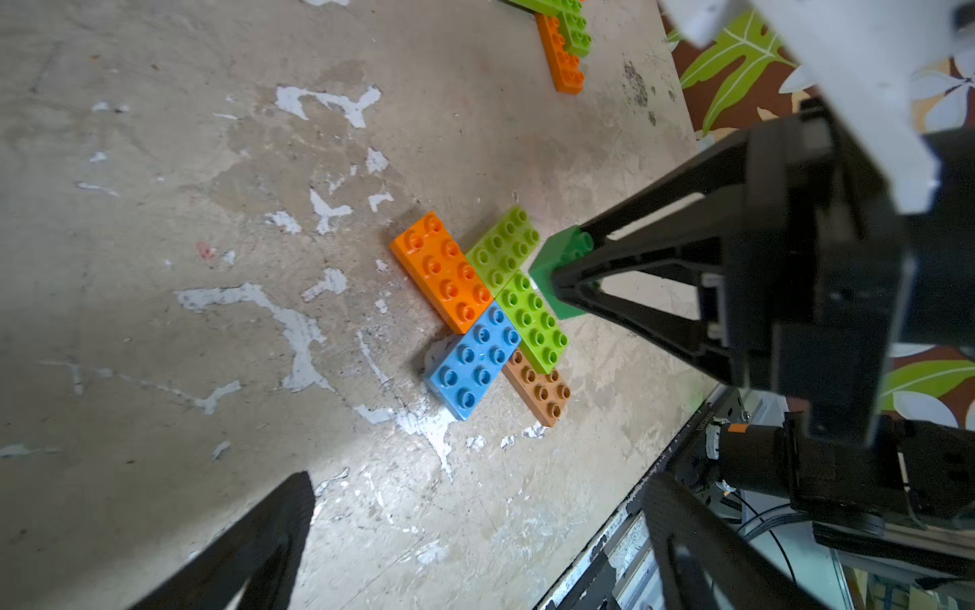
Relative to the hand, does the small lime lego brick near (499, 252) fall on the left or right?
Right
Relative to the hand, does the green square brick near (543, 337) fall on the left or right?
Right
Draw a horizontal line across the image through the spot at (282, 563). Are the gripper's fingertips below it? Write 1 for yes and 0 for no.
0
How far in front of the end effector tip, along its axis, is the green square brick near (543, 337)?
13.3 cm
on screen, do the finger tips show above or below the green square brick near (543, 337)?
Below
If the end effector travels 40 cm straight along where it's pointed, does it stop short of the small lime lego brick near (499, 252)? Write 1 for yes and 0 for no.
0
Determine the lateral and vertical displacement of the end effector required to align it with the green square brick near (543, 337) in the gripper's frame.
Right by 4.1 cm and down by 3.8 cm
